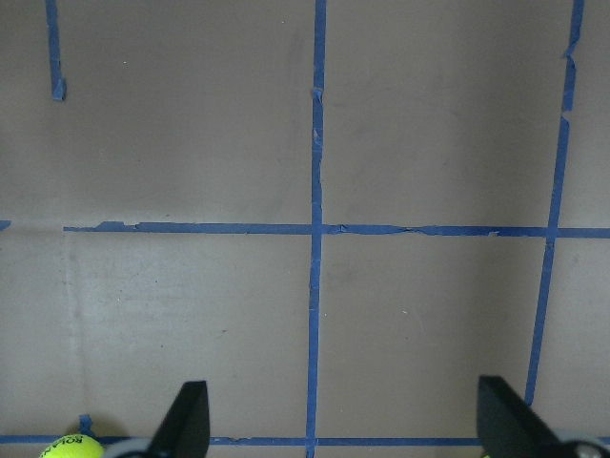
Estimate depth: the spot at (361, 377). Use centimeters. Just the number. 47.3
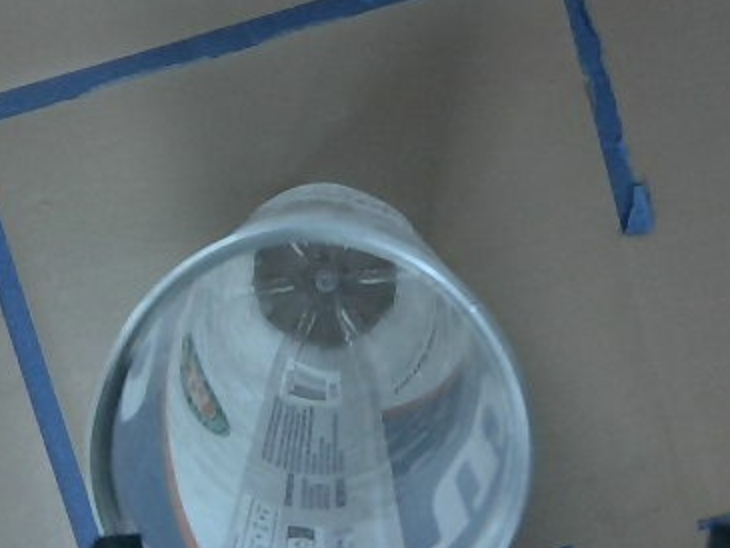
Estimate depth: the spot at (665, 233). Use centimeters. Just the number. 36.9
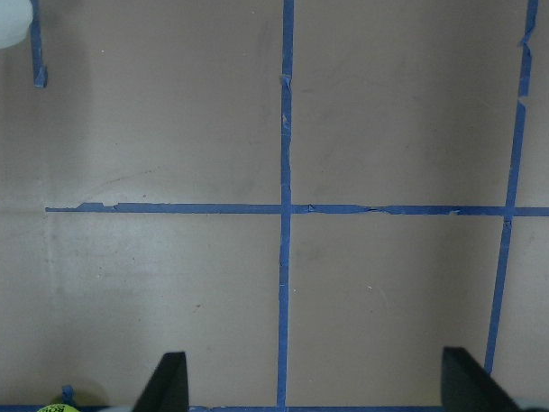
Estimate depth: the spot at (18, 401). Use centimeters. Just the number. 48.4
